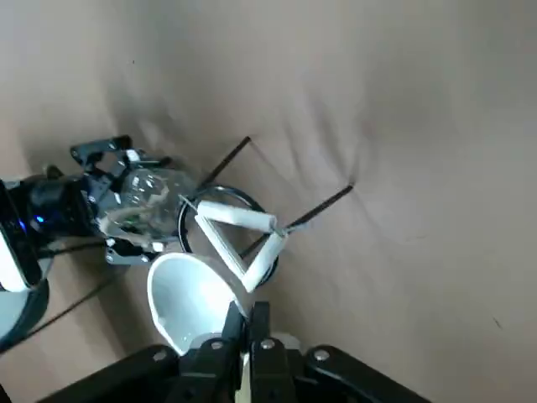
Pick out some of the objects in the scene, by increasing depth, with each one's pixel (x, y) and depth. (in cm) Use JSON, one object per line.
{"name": "black stick", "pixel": [334, 198], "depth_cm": 31.7}
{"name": "black ring", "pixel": [245, 198], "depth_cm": 33.0}
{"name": "black stick", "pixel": [212, 175], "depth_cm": 36.6}

